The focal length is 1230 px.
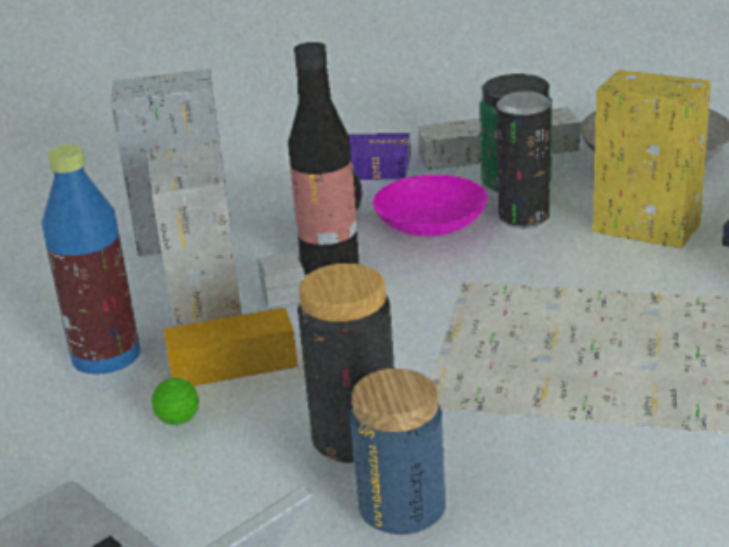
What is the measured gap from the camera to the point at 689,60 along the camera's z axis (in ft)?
5.522

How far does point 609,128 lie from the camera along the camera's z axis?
1.210 meters

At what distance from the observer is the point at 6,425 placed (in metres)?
1.042

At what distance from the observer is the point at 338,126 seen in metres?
1.165

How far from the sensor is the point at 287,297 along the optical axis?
118.3 centimetres

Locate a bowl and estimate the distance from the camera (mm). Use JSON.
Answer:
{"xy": [430, 205], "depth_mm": 1344}

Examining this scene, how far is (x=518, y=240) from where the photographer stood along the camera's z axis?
4.168 ft

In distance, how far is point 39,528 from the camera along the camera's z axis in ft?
2.964

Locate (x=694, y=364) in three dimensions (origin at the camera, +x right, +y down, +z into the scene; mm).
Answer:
(278, 77, 1056)

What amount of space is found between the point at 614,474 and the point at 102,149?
0.871 metres

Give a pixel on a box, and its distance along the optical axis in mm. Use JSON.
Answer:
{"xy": [194, 233], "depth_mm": 1060}

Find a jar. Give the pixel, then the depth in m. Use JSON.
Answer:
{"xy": [341, 346], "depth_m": 0.907}

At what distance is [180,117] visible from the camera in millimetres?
1229

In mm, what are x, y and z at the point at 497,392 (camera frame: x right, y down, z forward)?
(111, 99, 1039)

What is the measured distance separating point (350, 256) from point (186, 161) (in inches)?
8.41

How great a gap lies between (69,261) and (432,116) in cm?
65.9

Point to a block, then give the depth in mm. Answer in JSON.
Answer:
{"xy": [280, 278], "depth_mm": 1171}
